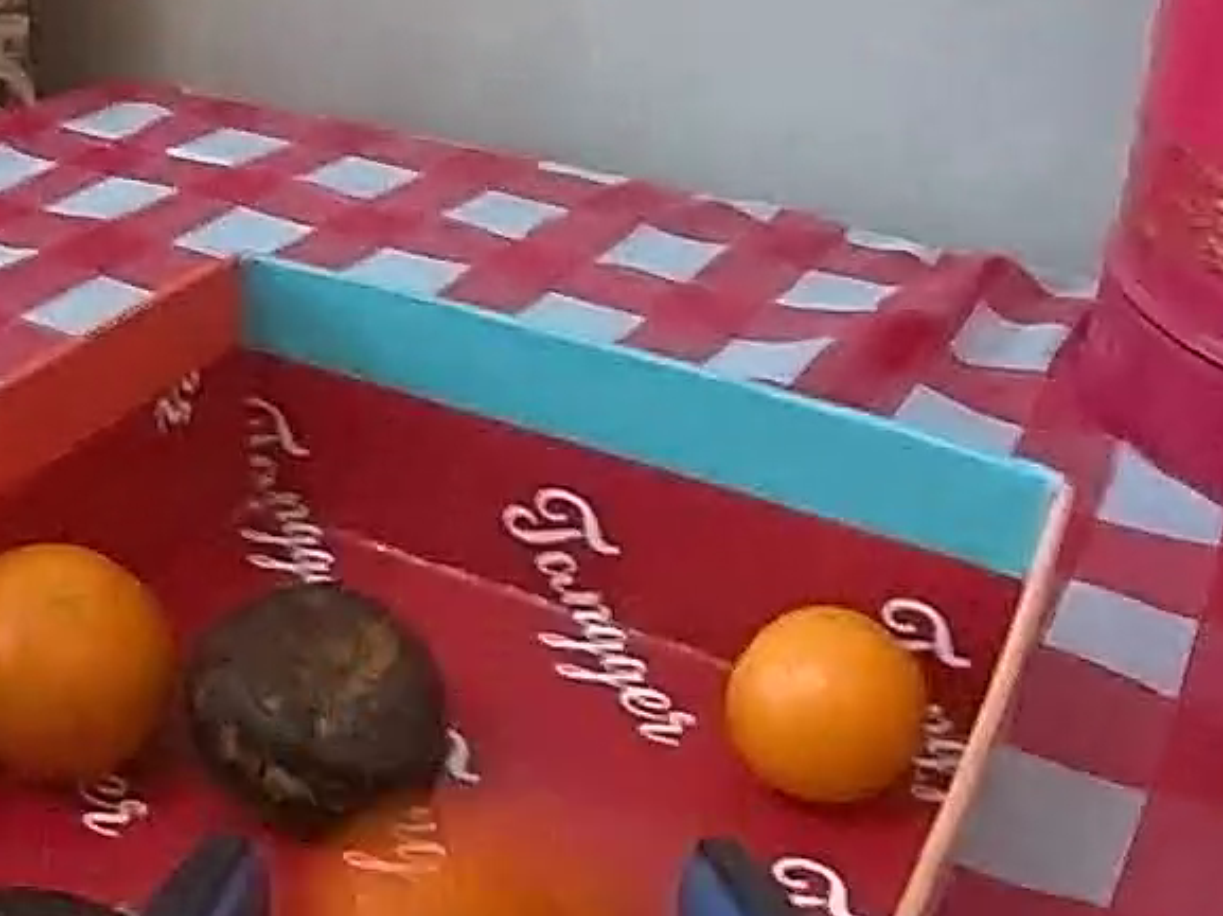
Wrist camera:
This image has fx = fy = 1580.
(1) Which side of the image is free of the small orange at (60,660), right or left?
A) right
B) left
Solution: A) right
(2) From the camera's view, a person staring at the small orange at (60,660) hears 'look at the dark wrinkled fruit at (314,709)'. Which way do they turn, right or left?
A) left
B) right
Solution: B) right
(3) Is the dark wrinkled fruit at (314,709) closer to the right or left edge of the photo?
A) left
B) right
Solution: A) left
